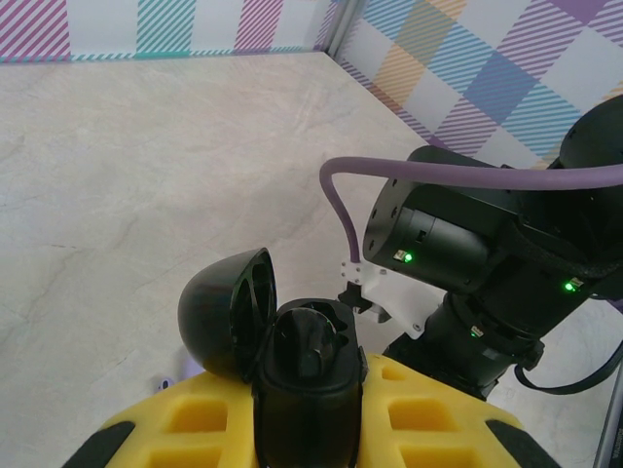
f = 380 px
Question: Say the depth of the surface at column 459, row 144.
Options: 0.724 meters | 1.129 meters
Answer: 0.724 meters

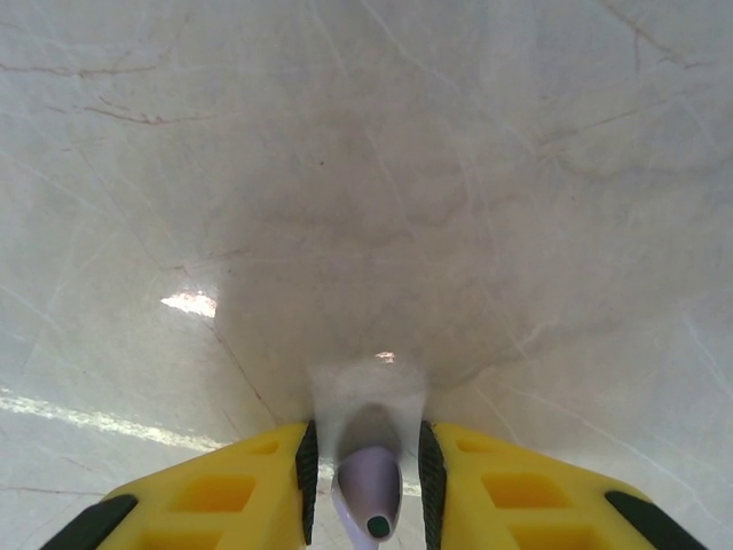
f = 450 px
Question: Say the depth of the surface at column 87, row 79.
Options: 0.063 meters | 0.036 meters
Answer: 0.063 meters

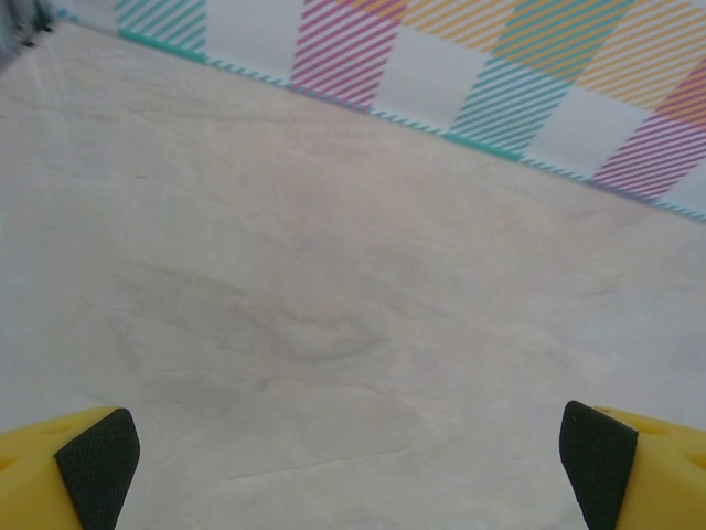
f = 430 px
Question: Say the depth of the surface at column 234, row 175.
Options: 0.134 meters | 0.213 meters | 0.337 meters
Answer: 0.337 meters

